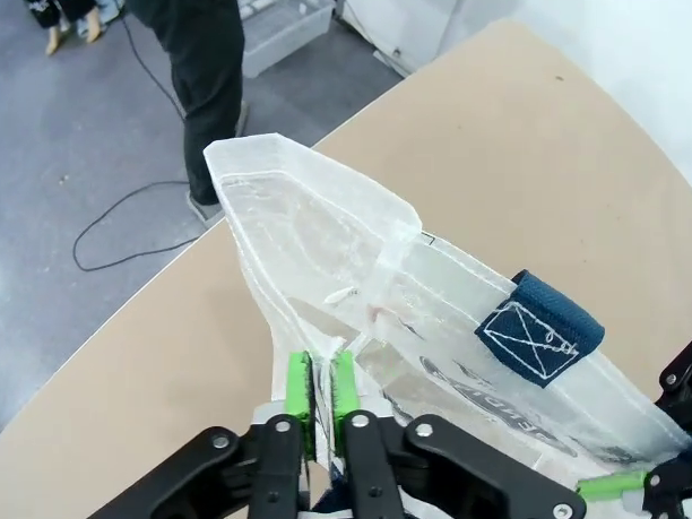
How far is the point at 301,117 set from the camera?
63.03 inches

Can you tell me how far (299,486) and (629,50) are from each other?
4.505ft

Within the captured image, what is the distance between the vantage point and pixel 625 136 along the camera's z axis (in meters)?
0.518

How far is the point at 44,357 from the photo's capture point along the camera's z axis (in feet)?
3.734

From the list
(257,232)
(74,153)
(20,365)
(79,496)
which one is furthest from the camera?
(74,153)

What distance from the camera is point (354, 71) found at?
1717mm

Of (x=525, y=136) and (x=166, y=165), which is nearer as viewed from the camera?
(x=525, y=136)

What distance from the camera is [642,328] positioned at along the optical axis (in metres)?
0.412

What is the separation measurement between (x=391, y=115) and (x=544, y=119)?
0.732 feet

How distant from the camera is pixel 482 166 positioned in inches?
18.12

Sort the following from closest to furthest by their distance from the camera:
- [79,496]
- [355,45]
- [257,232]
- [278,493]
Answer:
[278,493]
[257,232]
[79,496]
[355,45]

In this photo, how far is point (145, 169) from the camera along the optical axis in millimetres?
1395

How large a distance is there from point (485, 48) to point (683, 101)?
34.42 inches

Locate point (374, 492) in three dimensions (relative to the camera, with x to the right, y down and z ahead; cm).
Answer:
(0.6, 5.0, 7.7)

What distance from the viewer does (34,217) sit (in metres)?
1.286

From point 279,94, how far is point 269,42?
23.2 centimetres

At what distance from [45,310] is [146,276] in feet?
1.423

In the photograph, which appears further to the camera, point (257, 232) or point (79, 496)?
point (79, 496)

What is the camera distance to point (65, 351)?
1.155m

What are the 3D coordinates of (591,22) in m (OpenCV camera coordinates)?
(0.739, -0.737, 0.936)

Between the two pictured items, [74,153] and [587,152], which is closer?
[587,152]

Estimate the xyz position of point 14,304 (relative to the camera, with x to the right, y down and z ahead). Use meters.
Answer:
(-1.255, 0.148, 1.177)

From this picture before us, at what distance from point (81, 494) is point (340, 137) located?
0.476m
